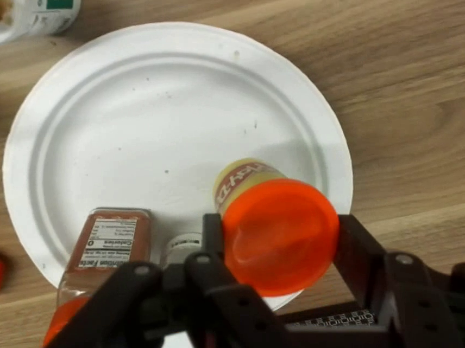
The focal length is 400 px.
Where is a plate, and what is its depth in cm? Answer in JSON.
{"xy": [173, 99], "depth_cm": 24.3}
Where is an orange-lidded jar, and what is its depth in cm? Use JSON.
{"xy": [278, 214], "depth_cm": 15.6}
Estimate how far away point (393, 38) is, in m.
0.23
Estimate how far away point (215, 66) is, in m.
0.22
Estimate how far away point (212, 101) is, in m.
0.24
